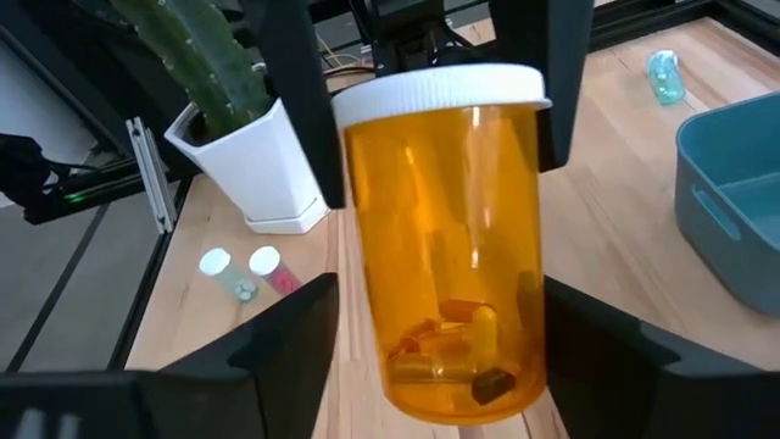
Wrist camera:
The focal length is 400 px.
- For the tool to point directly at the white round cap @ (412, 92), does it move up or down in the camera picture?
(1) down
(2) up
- 2
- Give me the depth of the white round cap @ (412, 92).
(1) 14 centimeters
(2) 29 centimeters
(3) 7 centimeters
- 3
